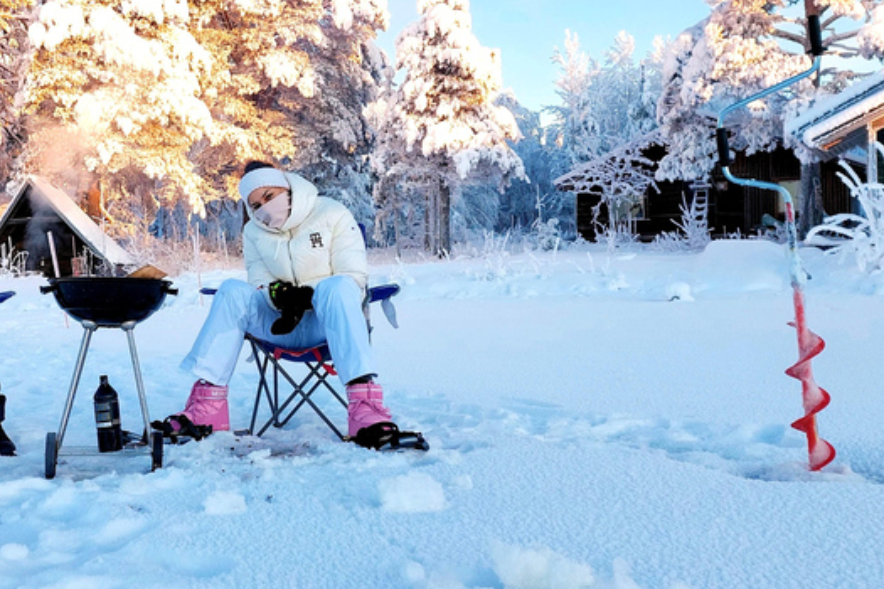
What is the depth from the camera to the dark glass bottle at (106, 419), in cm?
282.8
